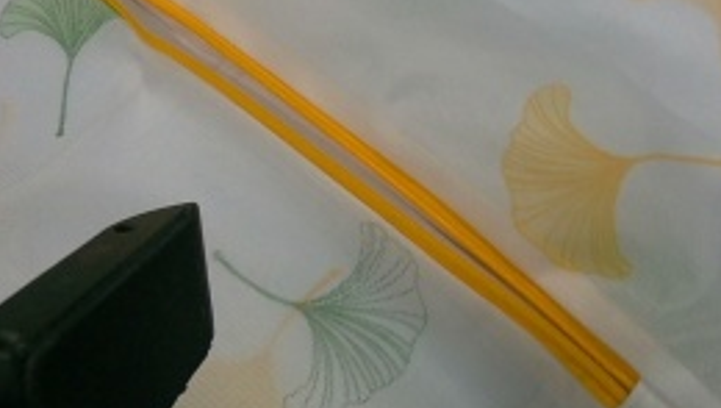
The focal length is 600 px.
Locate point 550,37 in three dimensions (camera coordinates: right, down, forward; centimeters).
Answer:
(5.8, -5.1, 17.6)

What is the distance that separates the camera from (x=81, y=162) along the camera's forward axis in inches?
7.78

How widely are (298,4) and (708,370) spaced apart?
162mm

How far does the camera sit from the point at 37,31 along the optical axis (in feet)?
0.706

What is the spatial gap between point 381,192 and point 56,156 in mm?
103

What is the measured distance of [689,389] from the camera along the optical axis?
14.4 centimetres

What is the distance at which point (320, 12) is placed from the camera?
0.195 metres

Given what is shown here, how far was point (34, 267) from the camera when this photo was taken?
0.629 ft

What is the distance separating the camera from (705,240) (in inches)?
6.01

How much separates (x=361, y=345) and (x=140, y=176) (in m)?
0.085

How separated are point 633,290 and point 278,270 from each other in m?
0.098

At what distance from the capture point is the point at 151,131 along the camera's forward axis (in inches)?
7.69

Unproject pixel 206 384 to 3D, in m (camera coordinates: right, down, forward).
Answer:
(-0.041, 0.049, 0.171)

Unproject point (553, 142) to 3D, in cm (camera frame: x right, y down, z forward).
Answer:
(5.6, -1.8, 16.7)

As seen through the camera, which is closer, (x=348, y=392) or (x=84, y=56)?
(x=348, y=392)

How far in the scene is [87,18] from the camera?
212mm

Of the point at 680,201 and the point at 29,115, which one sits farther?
the point at 29,115

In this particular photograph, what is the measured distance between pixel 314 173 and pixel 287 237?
2.0 cm

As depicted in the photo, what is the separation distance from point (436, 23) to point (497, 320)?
9.2cm

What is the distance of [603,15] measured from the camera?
17.4cm
